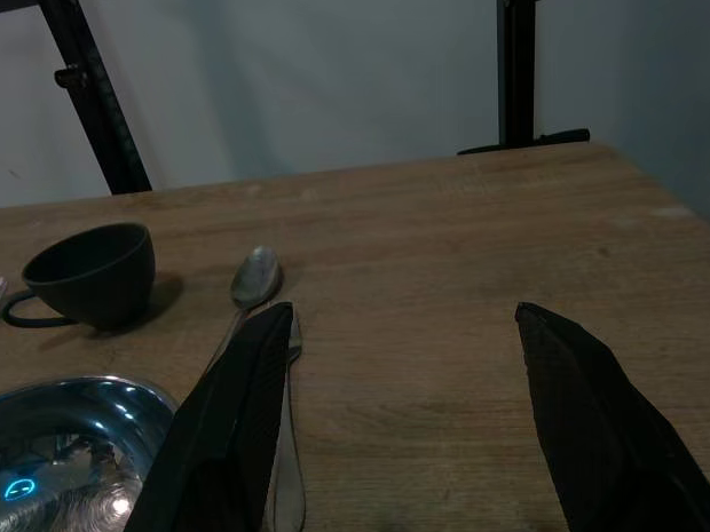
From the camera's point of view, is the spot at pixel (481, 517) or the spot at pixel (120, 252) farther away? Format: JSON Answer: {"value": "spot at pixel (120, 252)"}
From the camera's point of view, is the spot at pixel (245, 355) or the spot at pixel (334, 396) farther away? Format: JSON Answer: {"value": "spot at pixel (334, 396)"}
From the camera's point of view, is the spot at pixel (356, 344) or the spot at pixel (233, 285) farther away? Format: JSON Answer: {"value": "spot at pixel (233, 285)"}
Tell me the distance from the viewpoint to the spot at pixel (420, 270). (Unit: centimetres) Format: JSON Answer: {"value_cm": 35}
Tell me how far it is between the spot at pixel (356, 344) and the spot at pixel (420, 270). (Unit: centimetres) Format: JSON Answer: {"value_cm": 9}
